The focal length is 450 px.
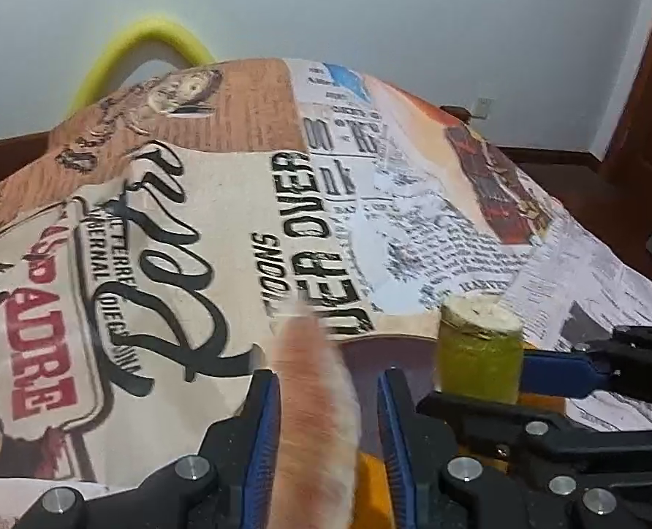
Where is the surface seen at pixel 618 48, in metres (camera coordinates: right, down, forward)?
(1.414, -1.054, 1.657)

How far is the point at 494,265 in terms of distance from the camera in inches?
13.94

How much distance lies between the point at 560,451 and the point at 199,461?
9.0 cm

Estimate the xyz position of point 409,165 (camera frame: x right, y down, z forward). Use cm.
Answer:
(9.3, -11.0, 48.7)

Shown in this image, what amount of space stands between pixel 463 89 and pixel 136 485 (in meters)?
1.757

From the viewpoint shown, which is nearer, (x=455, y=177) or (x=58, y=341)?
(x=58, y=341)

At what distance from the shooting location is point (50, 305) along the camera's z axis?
244mm

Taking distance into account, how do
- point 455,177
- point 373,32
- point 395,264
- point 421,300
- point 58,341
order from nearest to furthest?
point 58,341 < point 421,300 < point 395,264 < point 455,177 < point 373,32

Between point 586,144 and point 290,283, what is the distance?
231.2 cm

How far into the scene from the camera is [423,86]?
5.108 ft

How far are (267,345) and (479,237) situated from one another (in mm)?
226

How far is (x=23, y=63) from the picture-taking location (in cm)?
102.2

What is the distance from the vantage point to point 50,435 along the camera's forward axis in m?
0.177

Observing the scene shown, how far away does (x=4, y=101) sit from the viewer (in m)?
1.065

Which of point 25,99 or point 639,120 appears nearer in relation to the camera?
point 25,99

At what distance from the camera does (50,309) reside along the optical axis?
24.1 cm

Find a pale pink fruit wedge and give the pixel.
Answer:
[313,457]

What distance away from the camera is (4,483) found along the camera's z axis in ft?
0.499
